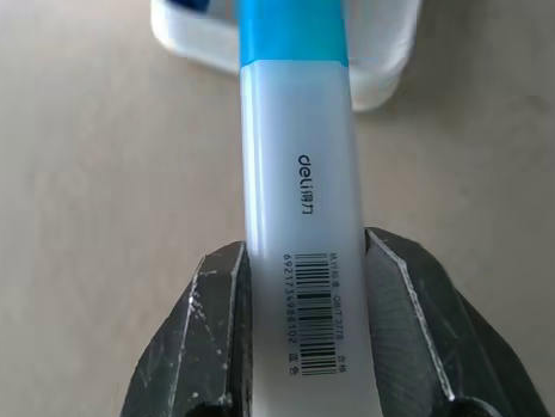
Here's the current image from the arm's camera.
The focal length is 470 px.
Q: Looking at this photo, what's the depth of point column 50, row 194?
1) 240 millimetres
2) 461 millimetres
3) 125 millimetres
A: 3)
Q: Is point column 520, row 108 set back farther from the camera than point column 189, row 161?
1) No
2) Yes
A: 2)
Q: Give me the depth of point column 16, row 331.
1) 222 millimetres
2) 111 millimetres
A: 2)
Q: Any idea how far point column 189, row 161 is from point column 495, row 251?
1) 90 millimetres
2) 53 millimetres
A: 1)
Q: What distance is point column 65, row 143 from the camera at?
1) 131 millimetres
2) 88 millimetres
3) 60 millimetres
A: 1)
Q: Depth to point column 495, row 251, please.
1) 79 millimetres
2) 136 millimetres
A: 2)
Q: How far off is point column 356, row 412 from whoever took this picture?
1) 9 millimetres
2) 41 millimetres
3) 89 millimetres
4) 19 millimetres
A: 3)
